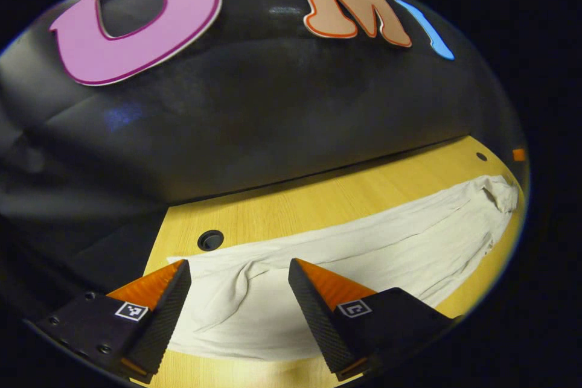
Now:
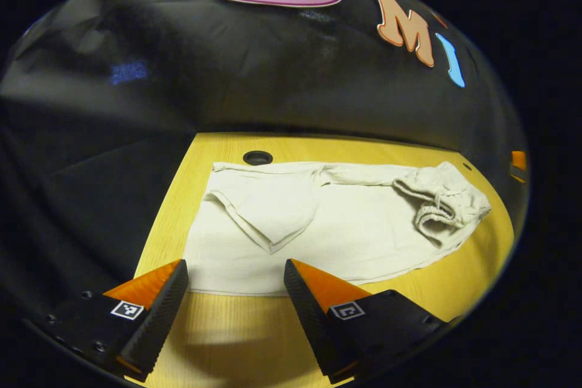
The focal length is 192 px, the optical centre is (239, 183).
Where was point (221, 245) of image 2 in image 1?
hidden
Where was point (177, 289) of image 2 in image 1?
on the gripper
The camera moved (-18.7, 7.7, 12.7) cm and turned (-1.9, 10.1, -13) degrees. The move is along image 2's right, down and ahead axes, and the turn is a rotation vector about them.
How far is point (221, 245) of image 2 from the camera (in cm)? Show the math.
Match in image 1: hidden, so can't triangulate
Estimated depth ~ 19.8 cm
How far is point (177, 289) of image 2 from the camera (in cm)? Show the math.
Match in image 1: it moves with the camera, so can't triangulate
Estimated depth ~ 10.9 cm
